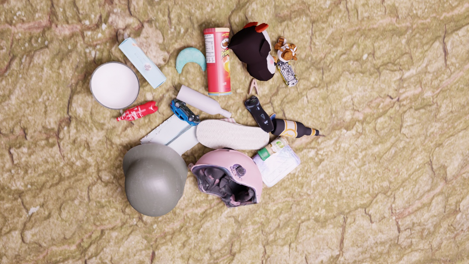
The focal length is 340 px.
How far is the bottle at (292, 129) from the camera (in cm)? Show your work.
Edges: (273, 126), (319, 132)
Actual size ≈ 16.6 cm
Apparent size = √((319 − 273)² + (132 − 126)²) = 46 px
Depth = focal length × actual size ÷ apparent size = 340 × 16.6 ÷ 46 = 122.7 cm
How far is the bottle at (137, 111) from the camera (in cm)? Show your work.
Edges: (116, 120), (155, 105)
Actual size ≈ 14.2 cm
Apparent size = √((155 − 116)² + (120 − 105)²) = 42 px
Depth = focal length × actual size ÷ apparent size = 340 × 14.2 ÷ 42 = 115.0 cm
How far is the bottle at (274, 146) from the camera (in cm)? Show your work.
Edges: (259, 157), (286, 138)
Actual size ≈ 11.3 cm
Apparent size = √((286 − 259)² + (157 − 138)²) = 33 px
Depth = focal length × actual size ÷ apparent size = 340 × 11.3 ÷ 33 = 116.4 cm
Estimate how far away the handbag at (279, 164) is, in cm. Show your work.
Edges: (262, 179), (297, 155)
Actual size ≈ 15.6 cm
Apparent size = √((297 − 262)² + (179 − 155)²) = 42 px
Depth = focal length × actual size ÷ apparent size = 340 × 15.6 ÷ 42 = 126.3 cm
